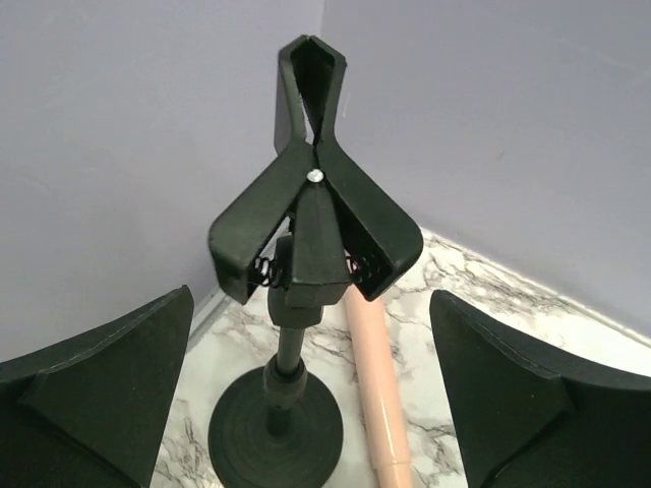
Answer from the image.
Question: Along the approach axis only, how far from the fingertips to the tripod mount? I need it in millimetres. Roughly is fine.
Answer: Looks like 9 millimetres.

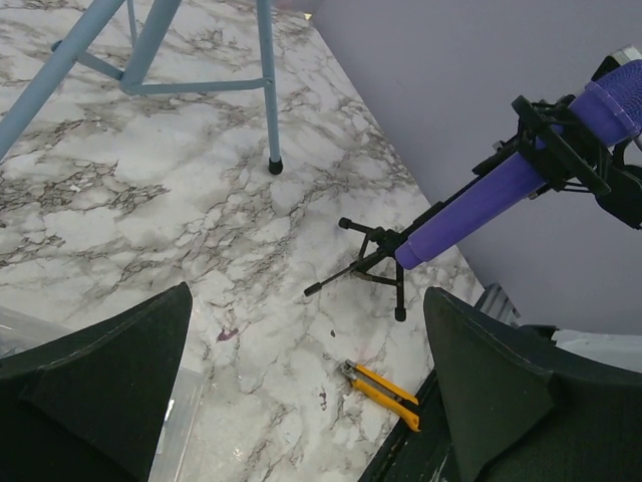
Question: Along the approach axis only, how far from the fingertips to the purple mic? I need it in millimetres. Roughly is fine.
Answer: Looks like 158 millimetres.

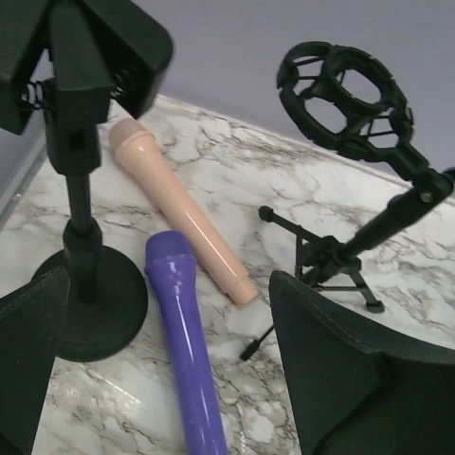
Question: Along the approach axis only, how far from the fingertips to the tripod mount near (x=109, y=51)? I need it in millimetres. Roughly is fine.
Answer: Looks like 18 millimetres.

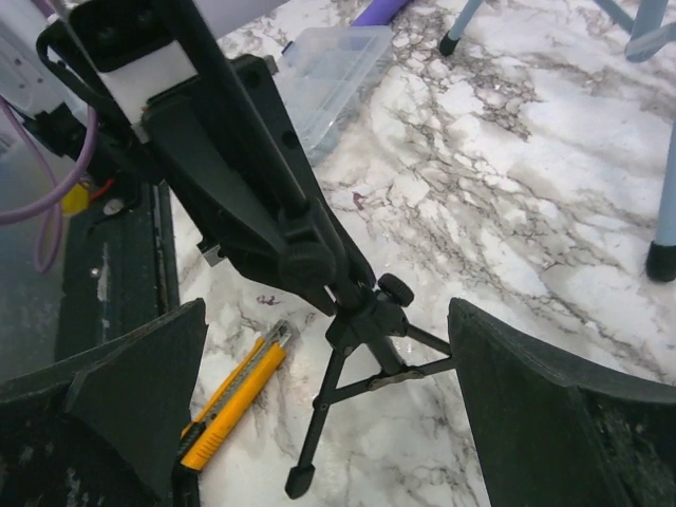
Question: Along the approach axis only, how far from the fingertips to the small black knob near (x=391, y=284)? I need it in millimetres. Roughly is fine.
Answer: Looks like 49 millimetres.

